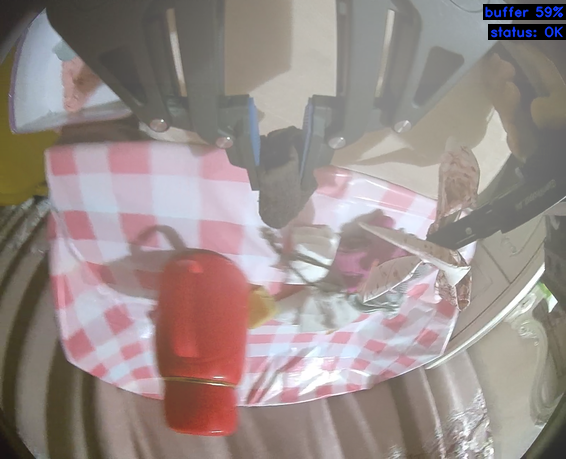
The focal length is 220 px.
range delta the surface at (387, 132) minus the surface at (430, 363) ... -25.3cm
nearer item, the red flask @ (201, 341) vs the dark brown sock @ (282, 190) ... the dark brown sock
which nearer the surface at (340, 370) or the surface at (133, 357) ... the surface at (133, 357)
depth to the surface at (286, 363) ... 55.4cm
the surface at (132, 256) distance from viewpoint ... 27.0cm
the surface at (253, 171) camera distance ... 10.1cm
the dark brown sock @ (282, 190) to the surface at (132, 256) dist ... 27.9cm
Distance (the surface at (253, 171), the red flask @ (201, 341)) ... 17.7cm
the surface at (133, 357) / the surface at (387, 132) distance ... 63.9cm
